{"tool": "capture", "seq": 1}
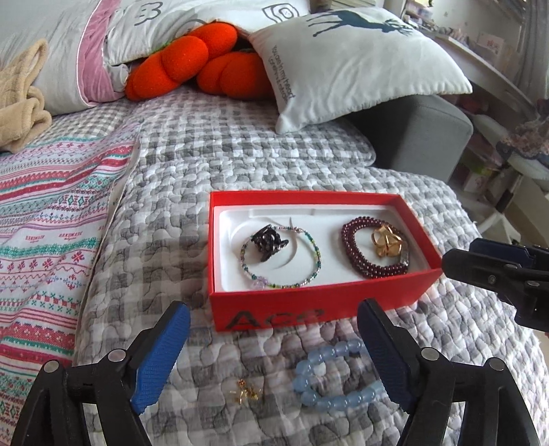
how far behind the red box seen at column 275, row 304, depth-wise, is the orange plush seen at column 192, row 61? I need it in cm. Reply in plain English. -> Estimated 36.9 cm.
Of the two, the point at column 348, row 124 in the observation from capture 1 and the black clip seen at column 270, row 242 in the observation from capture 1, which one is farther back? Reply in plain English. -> I'd go with the point at column 348, row 124 in the observation from capture 1.
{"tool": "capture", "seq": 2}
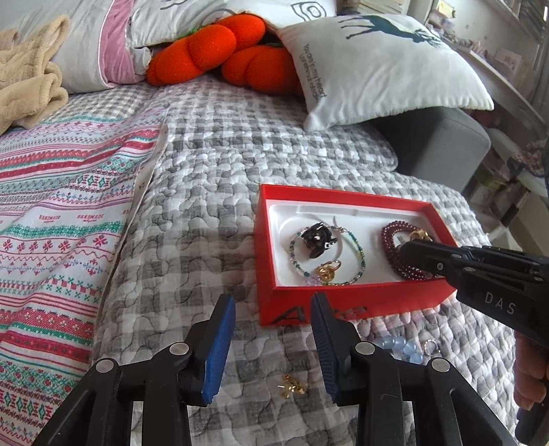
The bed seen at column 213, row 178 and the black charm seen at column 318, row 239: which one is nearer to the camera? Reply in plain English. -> I'd say the black charm.
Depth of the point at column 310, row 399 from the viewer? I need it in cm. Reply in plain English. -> I'd estimate 14.0 cm.
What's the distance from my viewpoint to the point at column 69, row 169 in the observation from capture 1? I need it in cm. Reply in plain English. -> The camera is 35.5 cm from the point at column 69, row 169 in the observation from capture 1.
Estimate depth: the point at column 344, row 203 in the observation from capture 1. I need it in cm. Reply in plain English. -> Roughly 22.6 cm.
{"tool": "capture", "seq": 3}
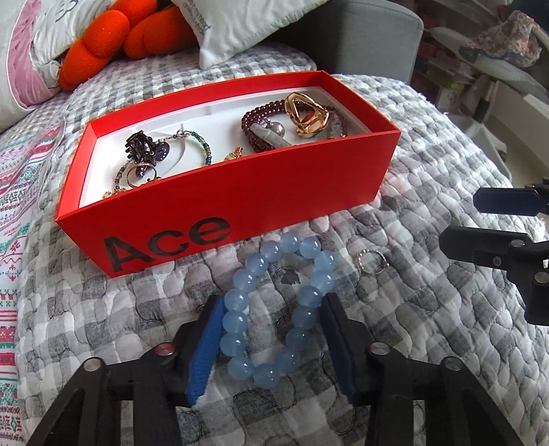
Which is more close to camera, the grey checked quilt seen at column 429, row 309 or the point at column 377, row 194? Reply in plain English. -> Closer: the grey checked quilt seen at column 429, row 309
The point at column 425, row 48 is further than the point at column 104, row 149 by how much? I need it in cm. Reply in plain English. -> My estimate is 80.7 cm.
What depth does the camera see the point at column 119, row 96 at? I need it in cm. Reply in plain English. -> The camera is 31.7 cm from the point at column 119, row 96.
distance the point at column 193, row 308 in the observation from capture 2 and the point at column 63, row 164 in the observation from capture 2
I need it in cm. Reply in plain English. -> 38.1 cm
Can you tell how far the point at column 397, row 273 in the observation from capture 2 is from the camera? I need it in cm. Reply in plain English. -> 18.6 cm, roughly.
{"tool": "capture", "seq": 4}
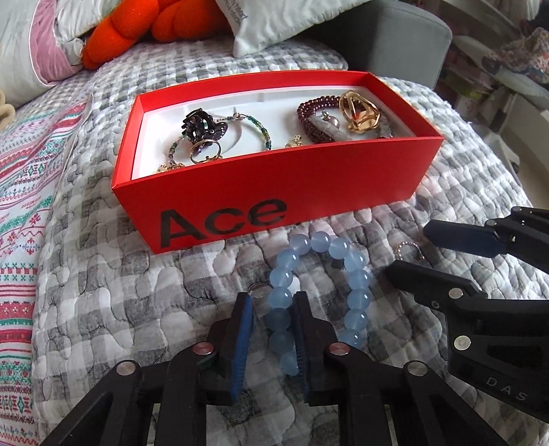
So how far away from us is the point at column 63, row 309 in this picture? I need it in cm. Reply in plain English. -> 11.1 cm or so.
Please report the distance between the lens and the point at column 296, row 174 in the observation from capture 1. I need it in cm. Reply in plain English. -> Estimated at 33.3 cm.
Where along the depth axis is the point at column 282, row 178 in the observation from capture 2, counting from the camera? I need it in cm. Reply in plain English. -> The camera is 30.5 cm from the point at column 282, row 178 in the observation from capture 2.
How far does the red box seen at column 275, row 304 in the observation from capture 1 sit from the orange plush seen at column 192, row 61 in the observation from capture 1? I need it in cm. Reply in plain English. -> That's roughly 62.1 cm.
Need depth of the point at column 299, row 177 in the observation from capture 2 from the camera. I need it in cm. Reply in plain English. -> I'd say 31.7 cm.
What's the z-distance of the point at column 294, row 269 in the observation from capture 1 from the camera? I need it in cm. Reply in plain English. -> I'd estimate 18.1 cm.
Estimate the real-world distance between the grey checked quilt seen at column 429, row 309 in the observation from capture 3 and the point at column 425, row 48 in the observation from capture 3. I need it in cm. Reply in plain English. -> About 148.6 cm.
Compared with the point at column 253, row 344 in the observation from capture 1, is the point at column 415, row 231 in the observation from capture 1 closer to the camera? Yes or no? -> no
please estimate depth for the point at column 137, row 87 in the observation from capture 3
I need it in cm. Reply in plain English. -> Approximately 33.2 cm.
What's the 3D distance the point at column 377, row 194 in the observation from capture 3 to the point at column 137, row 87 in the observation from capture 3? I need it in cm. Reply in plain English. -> About 39.6 cm, straight-line.
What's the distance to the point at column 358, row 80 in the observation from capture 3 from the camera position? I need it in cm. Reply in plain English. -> I'd say 29.9 cm.
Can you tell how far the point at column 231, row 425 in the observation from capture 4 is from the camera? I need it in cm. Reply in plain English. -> Its depth is about 8.4 cm.
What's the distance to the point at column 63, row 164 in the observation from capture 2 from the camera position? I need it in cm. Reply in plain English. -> Estimated at 32.1 cm.
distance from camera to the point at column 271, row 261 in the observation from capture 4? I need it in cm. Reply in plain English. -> Approximately 13.9 cm.
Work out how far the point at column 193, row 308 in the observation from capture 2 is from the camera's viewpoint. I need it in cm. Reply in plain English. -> Close to 17.5 cm.
